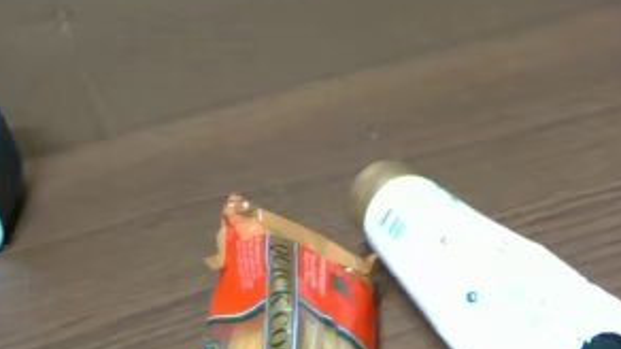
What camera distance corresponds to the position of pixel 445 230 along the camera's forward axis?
1.107 ft

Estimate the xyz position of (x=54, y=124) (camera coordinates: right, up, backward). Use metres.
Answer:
(-0.249, 0.048, -0.647)

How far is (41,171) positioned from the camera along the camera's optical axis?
0.62 meters

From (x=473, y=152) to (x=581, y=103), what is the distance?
0.09m

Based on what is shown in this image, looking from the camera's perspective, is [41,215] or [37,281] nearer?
[37,281]

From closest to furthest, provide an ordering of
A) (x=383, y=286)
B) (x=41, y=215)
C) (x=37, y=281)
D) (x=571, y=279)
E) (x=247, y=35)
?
(x=571, y=279)
(x=383, y=286)
(x=37, y=281)
(x=41, y=215)
(x=247, y=35)

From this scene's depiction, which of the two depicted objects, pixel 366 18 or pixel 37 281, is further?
pixel 366 18

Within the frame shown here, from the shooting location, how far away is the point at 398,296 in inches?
14.93

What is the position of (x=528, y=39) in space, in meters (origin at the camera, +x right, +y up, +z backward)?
(0.189, 0.119, -0.613)

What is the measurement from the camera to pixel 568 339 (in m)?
0.28

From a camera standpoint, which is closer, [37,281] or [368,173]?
[368,173]

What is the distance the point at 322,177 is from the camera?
498 millimetres

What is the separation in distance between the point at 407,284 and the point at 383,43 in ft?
1.11

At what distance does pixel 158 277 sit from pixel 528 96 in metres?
0.30

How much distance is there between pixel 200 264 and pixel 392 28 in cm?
30.5

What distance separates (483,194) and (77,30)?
0.39 m

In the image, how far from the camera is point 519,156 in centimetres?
46.2

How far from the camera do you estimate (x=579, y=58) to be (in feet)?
1.83

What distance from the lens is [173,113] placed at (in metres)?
0.65

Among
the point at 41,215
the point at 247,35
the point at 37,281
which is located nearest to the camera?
the point at 37,281

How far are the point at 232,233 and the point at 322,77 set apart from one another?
32.6cm

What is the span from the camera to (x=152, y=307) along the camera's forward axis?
416 mm

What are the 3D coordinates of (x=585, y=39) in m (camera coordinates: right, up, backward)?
(0.227, 0.113, -0.586)
